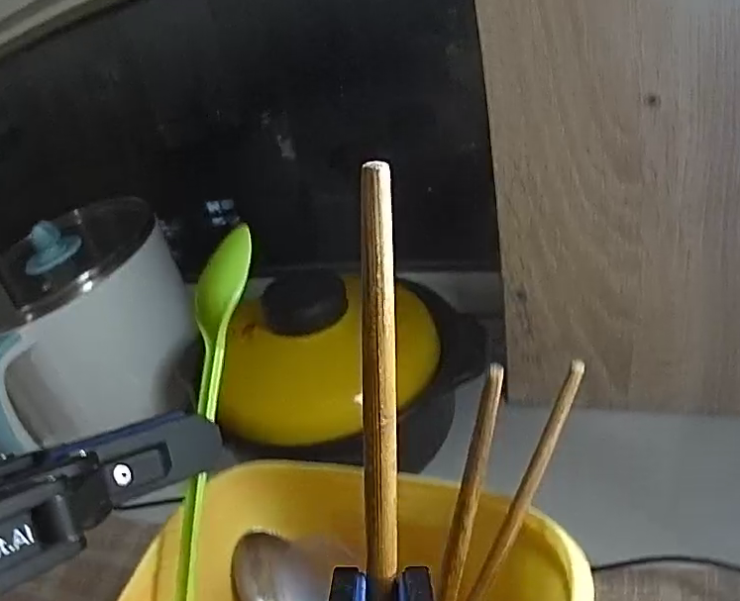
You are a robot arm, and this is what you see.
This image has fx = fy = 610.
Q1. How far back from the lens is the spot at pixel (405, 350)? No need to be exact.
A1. 338 millimetres.

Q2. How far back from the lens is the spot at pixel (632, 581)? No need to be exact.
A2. 275 millimetres.

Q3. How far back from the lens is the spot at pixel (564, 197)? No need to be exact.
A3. 328 millimetres.

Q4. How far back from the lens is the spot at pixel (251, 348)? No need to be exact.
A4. 346 millimetres.

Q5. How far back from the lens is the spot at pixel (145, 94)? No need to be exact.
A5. 477 millimetres.

